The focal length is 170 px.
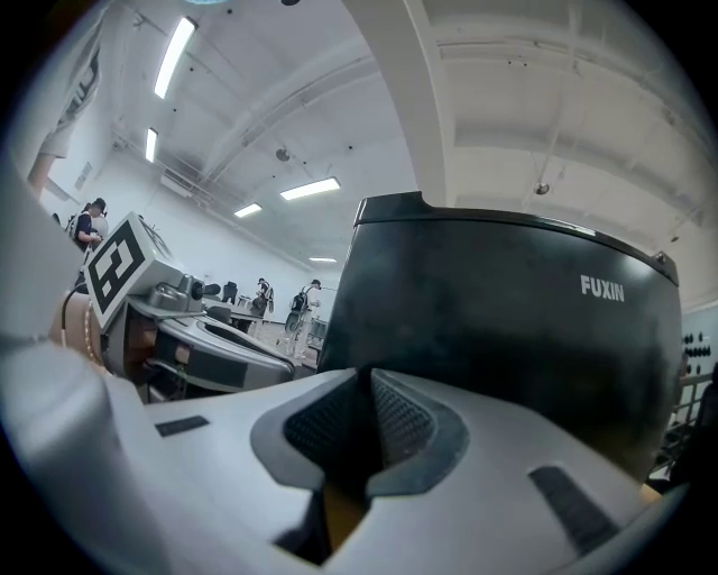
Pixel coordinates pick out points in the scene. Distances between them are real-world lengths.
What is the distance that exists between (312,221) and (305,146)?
8.842 feet

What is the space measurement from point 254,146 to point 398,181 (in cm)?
289.0

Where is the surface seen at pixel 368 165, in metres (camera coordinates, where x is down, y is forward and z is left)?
(-2.245, 2.669, -0.118)

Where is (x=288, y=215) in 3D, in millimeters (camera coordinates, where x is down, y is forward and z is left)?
(-2319, 4778, 2264)

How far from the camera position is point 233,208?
4.20 metres

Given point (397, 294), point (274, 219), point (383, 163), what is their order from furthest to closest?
point (274, 219) > point (383, 163) > point (397, 294)

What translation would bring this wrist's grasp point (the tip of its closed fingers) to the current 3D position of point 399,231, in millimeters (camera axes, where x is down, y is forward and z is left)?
(-97, 17, -36)

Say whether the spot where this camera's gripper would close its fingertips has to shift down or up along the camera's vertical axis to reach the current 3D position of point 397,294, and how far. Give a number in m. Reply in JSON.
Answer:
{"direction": "up", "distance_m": 0.050}

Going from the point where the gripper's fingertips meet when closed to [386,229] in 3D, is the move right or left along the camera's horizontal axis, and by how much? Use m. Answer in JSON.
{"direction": "right", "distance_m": 0.026}

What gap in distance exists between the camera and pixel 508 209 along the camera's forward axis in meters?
2.57

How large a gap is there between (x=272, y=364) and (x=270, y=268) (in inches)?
259.74

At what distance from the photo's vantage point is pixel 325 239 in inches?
239.46

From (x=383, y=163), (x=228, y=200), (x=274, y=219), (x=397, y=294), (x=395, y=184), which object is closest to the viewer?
(x=397, y=294)

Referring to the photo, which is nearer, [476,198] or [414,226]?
[414,226]

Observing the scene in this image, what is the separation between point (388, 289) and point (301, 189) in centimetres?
299.5

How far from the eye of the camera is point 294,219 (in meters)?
5.01

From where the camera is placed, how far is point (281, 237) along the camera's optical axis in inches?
233.83

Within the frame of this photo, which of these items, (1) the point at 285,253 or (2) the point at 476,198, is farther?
(1) the point at 285,253

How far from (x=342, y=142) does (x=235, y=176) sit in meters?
3.02

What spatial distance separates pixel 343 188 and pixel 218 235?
13.284ft

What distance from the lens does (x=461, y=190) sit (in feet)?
8.70

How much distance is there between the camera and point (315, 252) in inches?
257.05

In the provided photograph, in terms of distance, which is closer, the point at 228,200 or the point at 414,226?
the point at 414,226

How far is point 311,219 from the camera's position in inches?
192.86

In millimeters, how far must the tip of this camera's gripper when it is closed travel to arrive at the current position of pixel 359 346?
18

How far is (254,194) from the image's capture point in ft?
12.85

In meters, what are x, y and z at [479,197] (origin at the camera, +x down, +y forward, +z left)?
(-1.776, 2.630, -2.248)
